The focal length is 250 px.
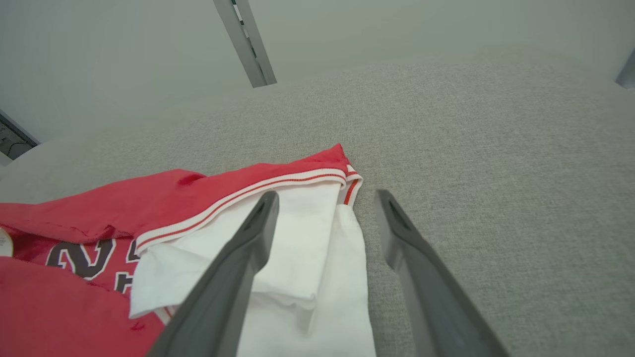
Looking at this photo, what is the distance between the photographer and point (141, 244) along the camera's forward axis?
171mm

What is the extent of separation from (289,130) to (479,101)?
7.89 inches

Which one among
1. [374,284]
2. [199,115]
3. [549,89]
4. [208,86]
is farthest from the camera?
[208,86]

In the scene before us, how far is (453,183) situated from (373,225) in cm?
7.0

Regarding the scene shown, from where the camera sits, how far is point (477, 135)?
0.21 meters

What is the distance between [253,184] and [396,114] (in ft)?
0.54

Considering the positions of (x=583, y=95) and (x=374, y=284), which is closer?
(x=374, y=284)

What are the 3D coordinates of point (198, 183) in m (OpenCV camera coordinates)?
(-0.102, 0.006, 0.208)

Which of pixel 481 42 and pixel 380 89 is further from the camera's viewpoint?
pixel 481 42

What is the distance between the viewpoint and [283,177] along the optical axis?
18.7cm

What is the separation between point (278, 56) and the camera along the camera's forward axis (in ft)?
2.14

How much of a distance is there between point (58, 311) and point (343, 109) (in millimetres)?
310

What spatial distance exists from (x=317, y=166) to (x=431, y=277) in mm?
132

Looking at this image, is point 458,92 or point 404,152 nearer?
point 404,152

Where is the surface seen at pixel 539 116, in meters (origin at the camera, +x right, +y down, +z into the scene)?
(0.202, -0.055, 0.216)

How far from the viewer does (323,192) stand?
176 millimetres

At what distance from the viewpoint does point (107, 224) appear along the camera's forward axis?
0.21 metres

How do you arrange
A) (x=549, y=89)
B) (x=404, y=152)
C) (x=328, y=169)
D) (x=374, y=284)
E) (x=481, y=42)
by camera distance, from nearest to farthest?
(x=374, y=284) → (x=328, y=169) → (x=404, y=152) → (x=549, y=89) → (x=481, y=42)

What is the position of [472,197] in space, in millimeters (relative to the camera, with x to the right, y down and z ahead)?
(111, 15, 174)

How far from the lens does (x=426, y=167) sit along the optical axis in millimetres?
200

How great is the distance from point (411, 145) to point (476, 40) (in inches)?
22.31

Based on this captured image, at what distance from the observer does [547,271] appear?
13.4 centimetres

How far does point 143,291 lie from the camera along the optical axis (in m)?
0.14
